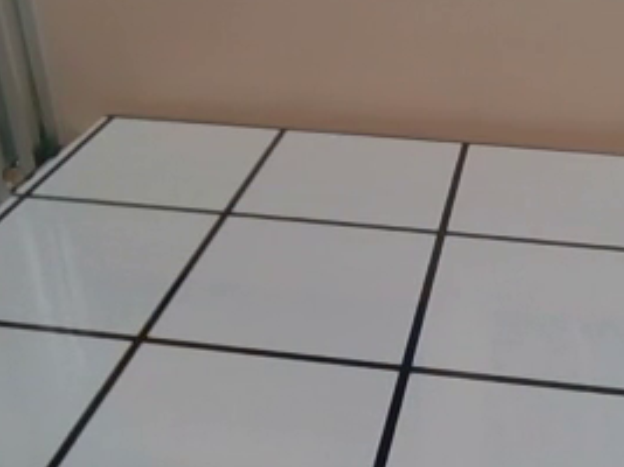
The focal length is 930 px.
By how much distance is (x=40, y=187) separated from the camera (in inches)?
18.43

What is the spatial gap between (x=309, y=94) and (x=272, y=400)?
240 mm

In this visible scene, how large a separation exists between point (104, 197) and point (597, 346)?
0.808 ft

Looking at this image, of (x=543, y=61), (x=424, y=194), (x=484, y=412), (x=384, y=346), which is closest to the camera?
(x=484, y=412)

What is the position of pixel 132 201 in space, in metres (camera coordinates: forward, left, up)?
(0.451, 0.084, 0.014)

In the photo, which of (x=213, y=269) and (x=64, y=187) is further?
(x=64, y=187)

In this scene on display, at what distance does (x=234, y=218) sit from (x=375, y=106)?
0.397ft

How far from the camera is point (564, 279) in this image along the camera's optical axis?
37.4 cm

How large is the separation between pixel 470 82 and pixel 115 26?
0.20 m

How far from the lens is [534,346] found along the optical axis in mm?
335

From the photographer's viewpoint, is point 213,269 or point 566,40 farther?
point 566,40

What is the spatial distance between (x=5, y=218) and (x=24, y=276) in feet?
0.18

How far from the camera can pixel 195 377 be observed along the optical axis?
33.1 centimetres

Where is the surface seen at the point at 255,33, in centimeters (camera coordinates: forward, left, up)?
(50.7, 2.8, 10.5)

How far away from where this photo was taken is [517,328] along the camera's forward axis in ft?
1.14

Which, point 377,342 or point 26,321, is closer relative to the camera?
point 377,342

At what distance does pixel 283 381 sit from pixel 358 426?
3.6 centimetres

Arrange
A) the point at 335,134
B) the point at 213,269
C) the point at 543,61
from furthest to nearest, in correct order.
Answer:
the point at 335,134
the point at 543,61
the point at 213,269

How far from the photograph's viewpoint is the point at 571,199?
434mm

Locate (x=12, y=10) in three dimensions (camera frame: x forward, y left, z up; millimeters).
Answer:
(515, 156, 117)

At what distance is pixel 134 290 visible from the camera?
1.253 ft

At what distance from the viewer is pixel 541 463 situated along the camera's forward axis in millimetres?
281

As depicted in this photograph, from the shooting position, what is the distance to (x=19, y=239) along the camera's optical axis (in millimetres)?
424
